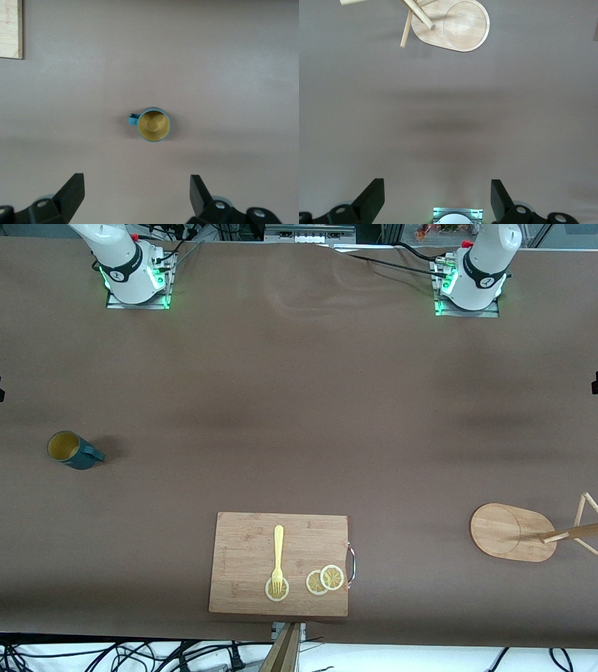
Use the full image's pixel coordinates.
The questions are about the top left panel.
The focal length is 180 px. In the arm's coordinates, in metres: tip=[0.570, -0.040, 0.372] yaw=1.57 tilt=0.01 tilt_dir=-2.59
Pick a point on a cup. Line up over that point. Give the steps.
Cup: at (154, 124)
Going straight down, the gripper lands at: (146, 119)
Error right in the image ≈ 0.024 m
Error up in the image ≈ -0.016 m
Image right, in the arm's axes = (cos(yaw), sin(yaw)) = (cos(1.57), sin(1.57)) = (0.001, 1.000)
Image up, in the arm's axes = (-sin(yaw), cos(yaw)) = (-1.000, 0.001)
Move = error right × image right + error up × image up = 0.024 × (0.001, 1.000) + (-0.016) × (-1.000, 0.001) = (0.016, 0.024) m
Target = tip + move = (0.570, -0.040) + (0.016, 0.024) = (0.586, -0.016) m
Distance to move = √(0.016² + 0.024²) = 0.029 m
Lined up to begin with (within 0.02 m)? 0.029 ≥ 0.02, so no
